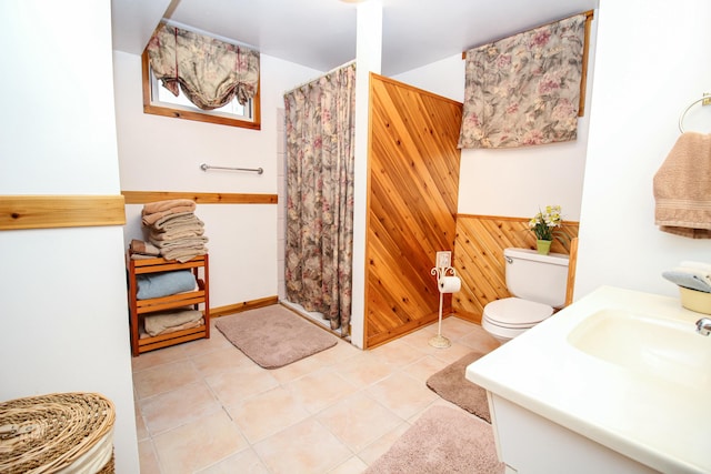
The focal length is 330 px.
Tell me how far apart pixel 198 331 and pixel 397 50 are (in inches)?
109

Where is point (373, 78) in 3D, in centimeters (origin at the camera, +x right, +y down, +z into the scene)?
(12, -101, 207)

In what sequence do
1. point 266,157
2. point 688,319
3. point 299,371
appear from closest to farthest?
point 688,319, point 299,371, point 266,157

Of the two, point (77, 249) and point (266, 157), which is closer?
point (77, 249)

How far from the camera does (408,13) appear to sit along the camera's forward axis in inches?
86.0

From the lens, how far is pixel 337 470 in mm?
1324

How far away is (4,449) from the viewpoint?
0.65 metres

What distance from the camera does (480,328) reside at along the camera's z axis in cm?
274

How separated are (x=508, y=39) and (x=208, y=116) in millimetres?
2385

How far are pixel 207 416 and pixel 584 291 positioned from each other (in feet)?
5.96

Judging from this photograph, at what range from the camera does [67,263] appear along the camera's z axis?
100cm

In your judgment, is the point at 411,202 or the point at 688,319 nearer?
the point at 688,319

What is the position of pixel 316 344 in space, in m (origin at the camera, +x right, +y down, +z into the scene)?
(-0.29, 0.78, 2.35)

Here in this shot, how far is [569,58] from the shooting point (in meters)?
2.13

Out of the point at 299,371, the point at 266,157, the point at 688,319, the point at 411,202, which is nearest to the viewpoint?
the point at 688,319

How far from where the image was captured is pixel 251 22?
7.72 feet

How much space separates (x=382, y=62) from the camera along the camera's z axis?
3020 millimetres

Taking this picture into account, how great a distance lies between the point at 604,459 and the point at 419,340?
6.73 ft

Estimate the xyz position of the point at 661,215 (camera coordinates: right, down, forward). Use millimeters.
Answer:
(958, -66, 1019)

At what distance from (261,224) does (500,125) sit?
219 centimetres

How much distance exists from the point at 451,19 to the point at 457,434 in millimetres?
2518

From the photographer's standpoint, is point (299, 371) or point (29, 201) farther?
point (299, 371)

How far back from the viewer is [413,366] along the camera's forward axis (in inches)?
82.9
